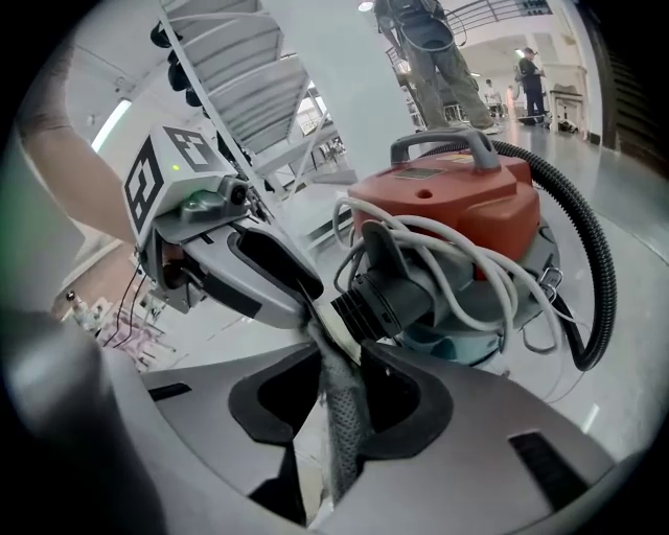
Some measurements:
Check whether the distance from the camera to point (236,320) is below 600 mm. Answer in JSON.
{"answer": false}
What depth does the camera see point (209,295) at (mm)? Answer in JSON.
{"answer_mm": 90}
Let me know the depth of point (442,163). I need it in mm. Answer in JSON.
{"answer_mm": 149}
